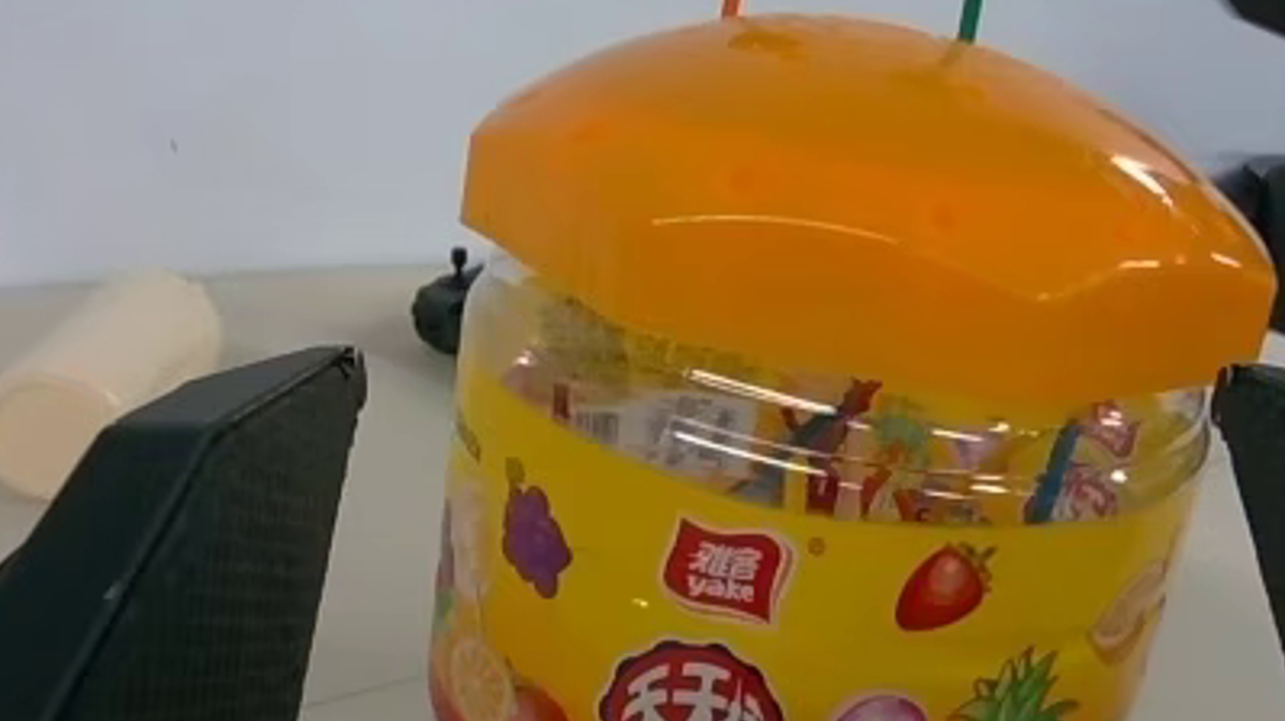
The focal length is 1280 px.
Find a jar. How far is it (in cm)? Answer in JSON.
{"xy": [848, 339], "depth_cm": 16.1}
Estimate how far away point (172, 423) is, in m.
0.076
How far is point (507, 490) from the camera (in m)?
0.188
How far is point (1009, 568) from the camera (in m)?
0.171
